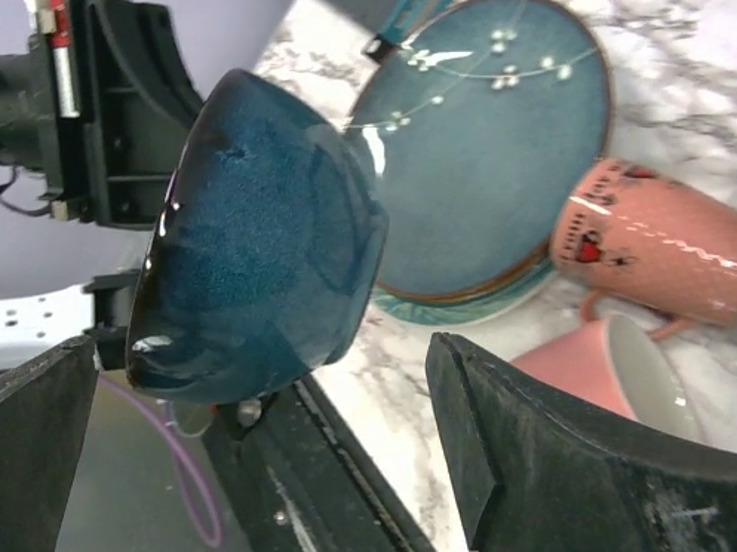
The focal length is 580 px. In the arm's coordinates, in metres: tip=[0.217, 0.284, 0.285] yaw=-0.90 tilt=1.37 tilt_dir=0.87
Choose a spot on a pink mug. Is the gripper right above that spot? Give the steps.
Pink mug: pixel (607, 362)
Going straight down, the gripper lands at: (624, 441)
Gap right in the picture: about 0.026 m, ignoring height (the point only appears left of the landing spot because of the viewpoint)
Gap up in the picture: about 0.024 m
Picture right, in the arm's axes = (cos(yaw), sin(yaw)) = (cos(-0.90), sin(-0.90)) = (0.622, -0.783)
Picture up, in the arm's axes = (-sin(yaw), cos(yaw)) = (0.783, 0.622)
Move = gap right * picture right + gap up * picture up = 0.026 * (0.622, -0.783) + 0.024 * (0.783, 0.622) = (0.035, -0.005) m
Goal = tip + move = (0.217, 0.284) + (0.035, -0.005) = (0.252, 0.279) m
Length of the move = sqrt(0.035^2 + (-0.005)^2) = 0.035 m
Lined up (within 0.02 m)? 0.035 >= 0.02, so no
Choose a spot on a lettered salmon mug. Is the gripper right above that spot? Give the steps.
Lettered salmon mug: pixel (654, 244)
Going straight down, the gripper lands at: (624, 441)
Gap right in the picture: about 0.053 m
Gap up in the picture: about 0.080 m
Picture right, in the arm's axes = (cos(yaw), sin(yaw)) = (cos(-0.90), sin(-0.90)) = (0.622, -0.783)
Picture up, in the arm's axes = (-sin(yaw), cos(yaw)) = (0.783, 0.622)
Move = gap right * picture right + gap up * picture up = 0.053 * (0.622, -0.783) + 0.080 * (0.783, 0.622) = (0.096, 0.008) m
Goal = tip + move = (0.217, 0.284) + (0.096, 0.008) = (0.313, 0.292) m
Length of the move = sqrt(0.096^2 + 0.008^2) = 0.096 m
Lined up (within 0.02 m)? 0.096 >= 0.02, so no
